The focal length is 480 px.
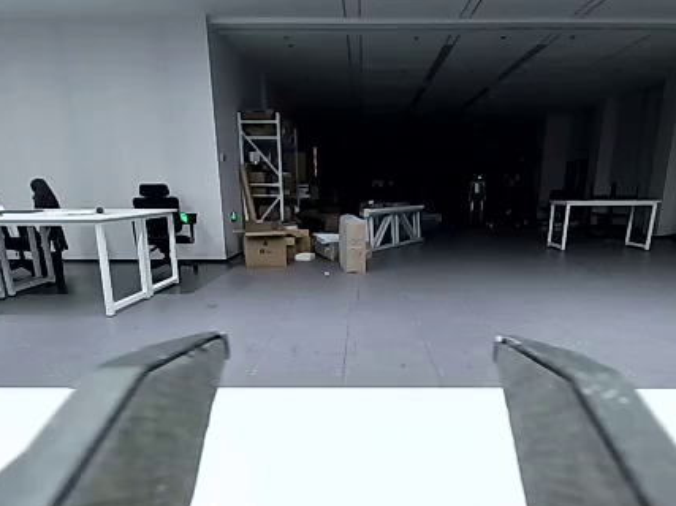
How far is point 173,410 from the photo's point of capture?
0.244 feet

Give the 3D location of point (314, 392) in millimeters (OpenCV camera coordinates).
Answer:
(-24, 138, 459)

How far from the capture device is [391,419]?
1.319 ft

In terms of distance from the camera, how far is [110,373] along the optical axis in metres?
0.070

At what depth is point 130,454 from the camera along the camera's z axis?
6.2cm

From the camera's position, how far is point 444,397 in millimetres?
443

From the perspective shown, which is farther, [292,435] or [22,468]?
[292,435]

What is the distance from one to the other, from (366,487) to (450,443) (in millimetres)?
88

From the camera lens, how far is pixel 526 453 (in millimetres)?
75

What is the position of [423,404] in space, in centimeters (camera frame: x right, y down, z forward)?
(8.0, 14.1, 42.9)

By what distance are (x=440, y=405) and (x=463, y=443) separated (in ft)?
0.216

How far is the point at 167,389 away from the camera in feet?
0.242

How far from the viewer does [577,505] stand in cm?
5.8

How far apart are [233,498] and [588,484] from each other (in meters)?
0.296

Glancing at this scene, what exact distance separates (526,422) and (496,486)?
0.900 feet

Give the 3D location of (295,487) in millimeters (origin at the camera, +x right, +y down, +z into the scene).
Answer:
(-30, 160, 310)

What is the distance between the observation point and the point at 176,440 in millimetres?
74

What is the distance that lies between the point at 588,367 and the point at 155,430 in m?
0.064
